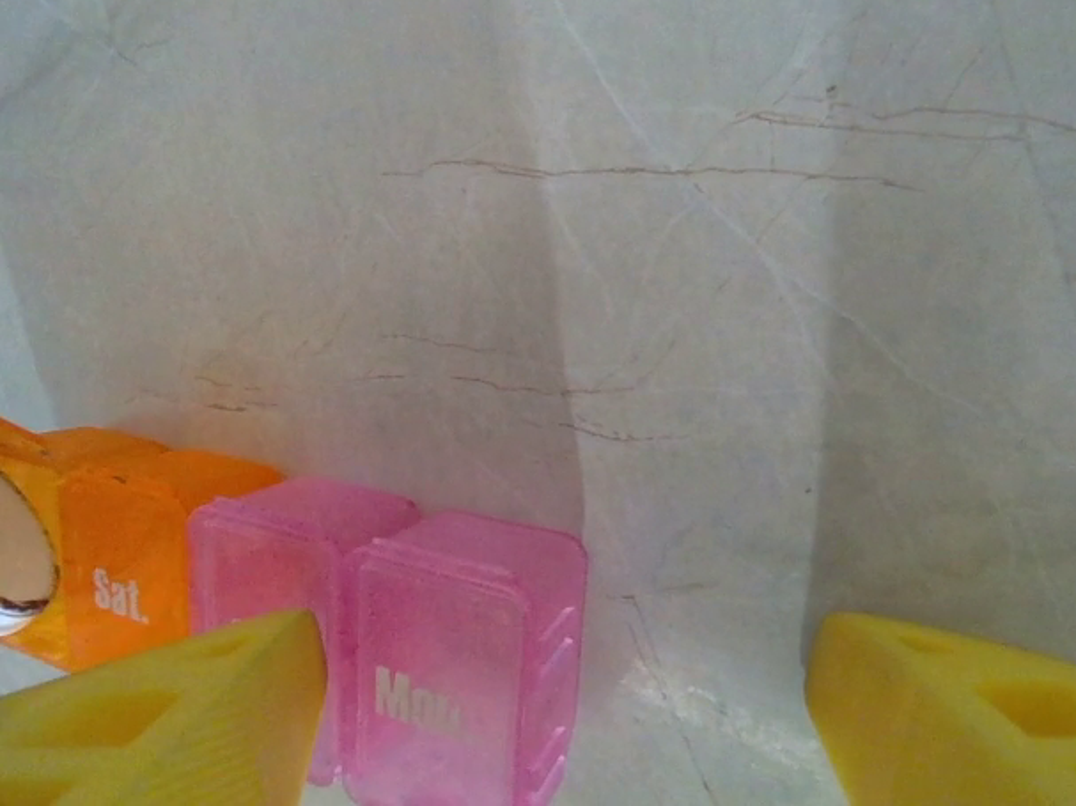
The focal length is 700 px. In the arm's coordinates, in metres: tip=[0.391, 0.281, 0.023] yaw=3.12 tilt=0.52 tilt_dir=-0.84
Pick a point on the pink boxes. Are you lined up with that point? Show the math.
Pink boxes: pixel (445, 649)
Where the gripper would land: (570, 645)
Error right in the image ≈ -0.014 m
Error up in the image ≈ 0.001 m
Image right, in the arm's axes = (cos(yaw), sin(yaw)) = (cos(3.12), sin(3.12)) = (-1.000, 0.022)
Image up, in the arm's axes = (-sin(yaw), cos(yaw)) = (-0.022, -1.000)
Move = error right × image right + error up × image up = -0.014 × (-1.000, 0.022) + 0.001 × (-0.022, -1.000) = (0.014, -0.001) m
New position = tip + move = (0.391, 0.281) + (0.014, -0.001) = (0.405, 0.280) m
Length of the move = √(0.014² + (-0.001)²) = 0.014 m
Lined up (within 0.02 m)? 0.014 < 0.02, so yes
